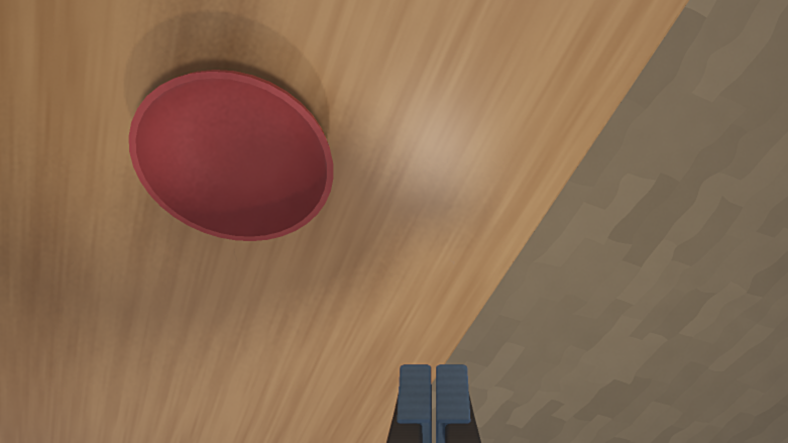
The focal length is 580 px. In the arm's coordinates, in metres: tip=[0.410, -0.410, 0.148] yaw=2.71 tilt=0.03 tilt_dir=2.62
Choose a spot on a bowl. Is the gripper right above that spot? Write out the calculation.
Bowl: at (231, 155)
Going straight down, the gripper lands at: (422, 81)
Offset right in the image ≈ -0.094 m
Offset up in the image ≈ -0.035 m
Image right, in the arm's axes = (cos(yaw), sin(yaw)) = (cos(2.71), sin(2.71)) = (-0.908, 0.418)
Image up, in the arm's axes = (-sin(yaw), cos(yaw)) = (-0.418, -0.908)
Move = offset right × image right + offset up × image up = -0.094 × (-0.908, 0.418) + (-0.035) × (-0.418, -0.908) = (0.100, -0.008) m
Target = tip + move = (0.410, -0.410) + (0.100, -0.008) = (0.510, -0.418) m
Length of the move = √(0.100² + (-0.008)²) = 0.100 m
Lined up (within 0.02 m)? 0.100 ≥ 0.02, so no
